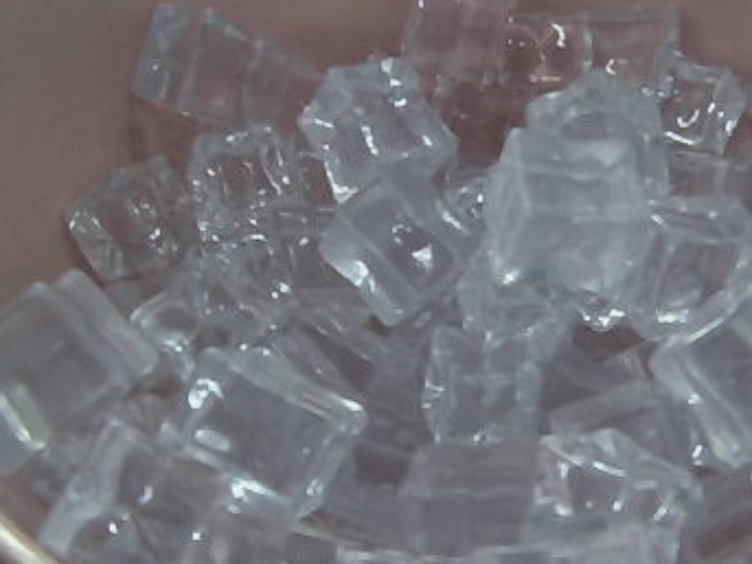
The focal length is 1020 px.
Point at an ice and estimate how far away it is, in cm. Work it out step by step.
Position in the image: (55, 358)
Edges: (2, 310), (84, 424)
Apparent size = √((84 − 2)² + (424 − 310)²) = 140 px
Actual size ≈ 2.0 cm
Distance = focal length × actual size ÷ apparent size = 1020 × 2.0 ÷ 140 = 14.6 cm
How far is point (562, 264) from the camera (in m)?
0.191
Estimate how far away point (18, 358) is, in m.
0.147
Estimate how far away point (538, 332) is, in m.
0.193
